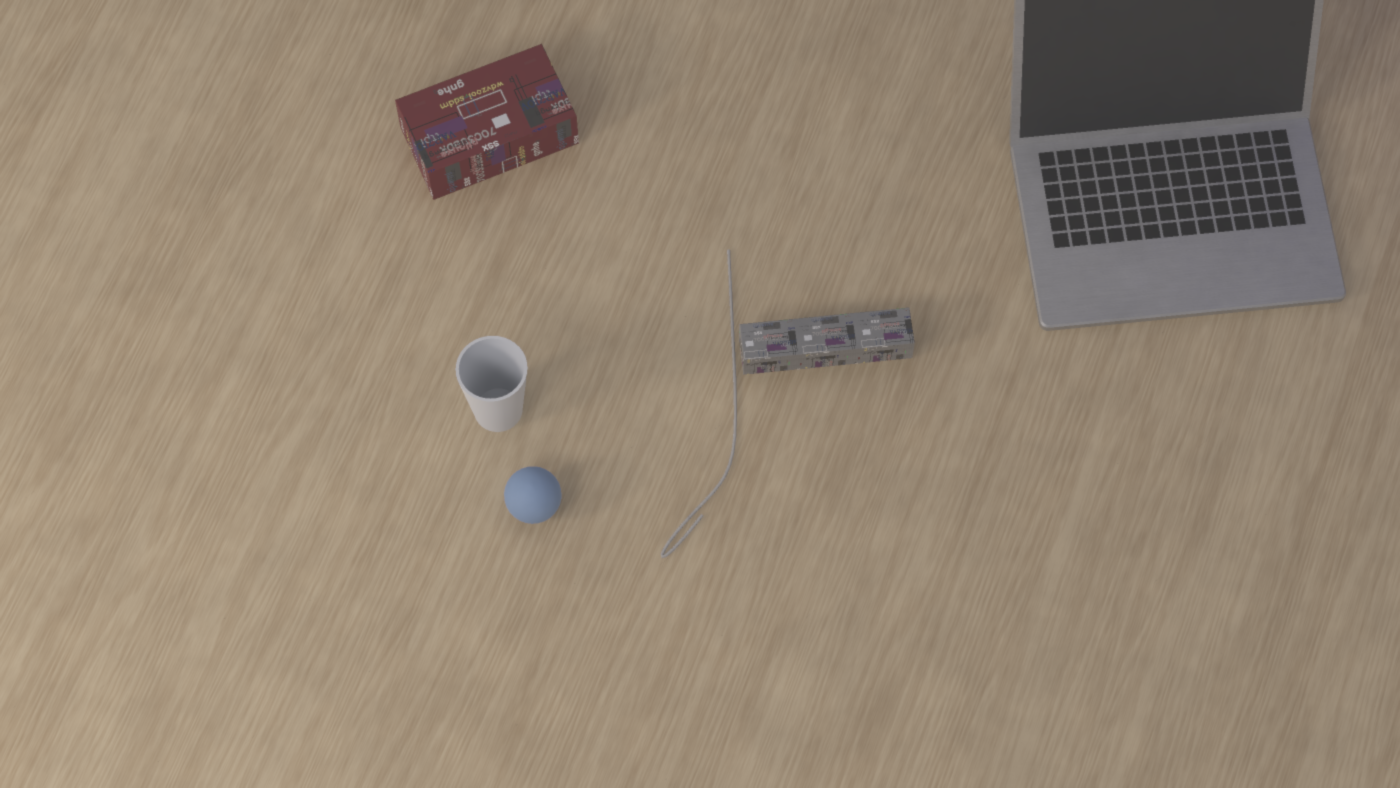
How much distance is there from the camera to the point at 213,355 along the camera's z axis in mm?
2955

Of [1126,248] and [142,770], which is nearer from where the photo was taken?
[142,770]

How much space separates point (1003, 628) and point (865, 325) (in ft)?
1.106

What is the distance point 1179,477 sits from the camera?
2.903 m

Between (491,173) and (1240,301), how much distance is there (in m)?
0.785

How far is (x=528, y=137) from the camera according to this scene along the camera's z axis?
299.1 cm

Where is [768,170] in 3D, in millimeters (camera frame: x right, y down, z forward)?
(72, -234, 3038)

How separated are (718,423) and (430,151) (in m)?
0.410

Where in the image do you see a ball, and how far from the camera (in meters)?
[532,495], 2.837 meters

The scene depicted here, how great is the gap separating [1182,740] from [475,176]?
36.36 inches

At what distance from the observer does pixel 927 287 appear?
2.985 meters

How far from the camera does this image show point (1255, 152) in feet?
9.951

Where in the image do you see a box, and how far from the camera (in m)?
(826,341), 2.918 m

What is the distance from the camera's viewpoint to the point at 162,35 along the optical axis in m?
3.101

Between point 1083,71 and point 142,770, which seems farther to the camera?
point 1083,71

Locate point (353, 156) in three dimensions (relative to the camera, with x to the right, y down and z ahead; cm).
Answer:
(-36.4, -25.0, 304.4)

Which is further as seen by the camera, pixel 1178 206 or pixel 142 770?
pixel 1178 206

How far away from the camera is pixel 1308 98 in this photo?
3032mm

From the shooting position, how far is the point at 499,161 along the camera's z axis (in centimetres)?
301.0
